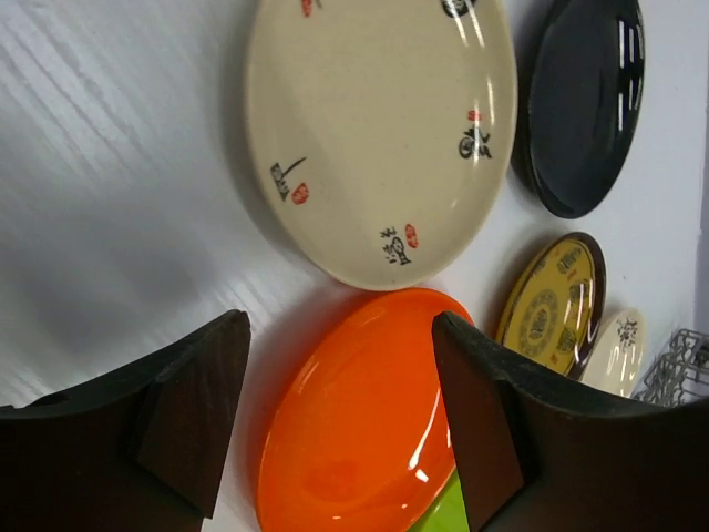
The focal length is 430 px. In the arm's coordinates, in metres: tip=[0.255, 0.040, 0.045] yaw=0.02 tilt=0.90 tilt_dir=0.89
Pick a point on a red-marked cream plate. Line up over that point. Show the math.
Red-marked cream plate: pixel (382, 102)
Going straight down, the gripper lands at: (280, 292)
Gap right in the image ≈ 0.054 m
Gap up in the image ≈ 0.078 m
Image right, in the arm's axes = (cos(yaw), sin(yaw)) = (cos(0.02), sin(0.02)) = (1.000, 0.020)
Image up, in the arm's axes = (-sin(yaw), cos(yaw)) = (-0.020, 1.000)
Move = gap right · image right + gap up · image up = 0.054 · (1.000, 0.020) + 0.078 · (-0.020, 1.000) = (0.052, 0.079) m
Target = tip + move = (0.255, 0.040) + (0.052, 0.079) = (0.307, 0.119) m
Length of the move = √(0.052² + 0.079²) = 0.095 m
Lined up already (within 0.02 m)? 0.095 ≥ 0.02, so no
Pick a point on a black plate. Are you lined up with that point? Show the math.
Black plate: pixel (584, 94)
Going straight down, the gripper lands at: (280, 292)
Gap right in the image ≈ 0.226 m
Gap up in the image ≈ 0.096 m
Image right, in the arm's axes = (cos(yaw), sin(yaw)) = (cos(0.02), sin(0.02)) = (1.000, 0.020)
Image up, in the arm's axes = (-sin(yaw), cos(yaw)) = (-0.020, 1.000)
Move = gap right · image right + gap up · image up = 0.226 · (1.000, 0.020) + 0.096 · (-0.020, 1.000) = (0.224, 0.101) m
Target = tip + move = (0.255, 0.040) + (0.224, 0.101) = (0.479, 0.141) m
Length of the move = √(0.224² + 0.101²) = 0.246 m
Lined up (within 0.02 m)? 0.246 ≥ 0.02, so no
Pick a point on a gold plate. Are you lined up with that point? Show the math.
Gold plate: pixel (550, 320)
Going straight down, the gripper lands at: (280, 292)
Gap right in the image ≈ 0.231 m
Gap up in the image ≈ -0.068 m
Image right, in the arm's axes = (cos(yaw), sin(yaw)) = (cos(0.02), sin(0.02)) = (1.000, 0.020)
Image up, in the arm's axes = (-sin(yaw), cos(yaw)) = (-0.020, 1.000)
Move = gap right · image right + gap up · image up = 0.231 · (1.000, 0.020) + (-0.068) · (-0.020, 1.000) = (0.232, -0.063) m
Target = tip + move = (0.255, 0.040) + (0.232, -0.063) = (0.487, -0.023) m
Length of the move = √(0.232² + (-0.063)²) = 0.240 m
Lined up (within 0.02 m)? 0.240 ≥ 0.02, so no
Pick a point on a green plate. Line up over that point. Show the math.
Green plate: pixel (444, 515)
Going straight down, the gripper lands at: (280, 292)
Gap right in the image ≈ 0.102 m
Gap up in the image ≈ -0.166 m
Image right, in the arm's axes = (cos(yaw), sin(yaw)) = (cos(0.02), sin(0.02)) = (1.000, 0.020)
Image up, in the arm's axes = (-sin(yaw), cos(yaw)) = (-0.020, 1.000)
Move = gap right · image right + gap up · image up = 0.102 · (1.000, 0.020) + (-0.166) · (-0.020, 1.000) = (0.105, -0.164) m
Target = tip + move = (0.255, 0.040) + (0.105, -0.164) = (0.360, -0.124) m
Length of the move = √(0.105² + (-0.164)²) = 0.195 m
Lined up already (within 0.02 m)? 0.195 ≥ 0.02, so no
